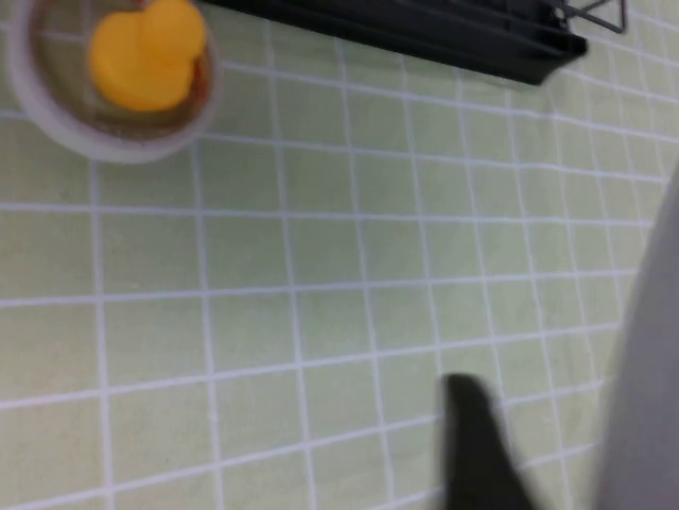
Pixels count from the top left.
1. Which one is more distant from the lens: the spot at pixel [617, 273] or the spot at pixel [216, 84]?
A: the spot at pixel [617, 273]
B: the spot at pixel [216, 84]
A: the spot at pixel [617, 273]
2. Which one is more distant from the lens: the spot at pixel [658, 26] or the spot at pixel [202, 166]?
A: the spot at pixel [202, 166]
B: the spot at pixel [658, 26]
B: the spot at pixel [658, 26]
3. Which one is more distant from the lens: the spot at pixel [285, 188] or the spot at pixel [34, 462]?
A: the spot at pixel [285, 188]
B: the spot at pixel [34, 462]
A: the spot at pixel [285, 188]
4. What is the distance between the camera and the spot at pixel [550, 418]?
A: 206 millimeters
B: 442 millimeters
B: 442 millimeters
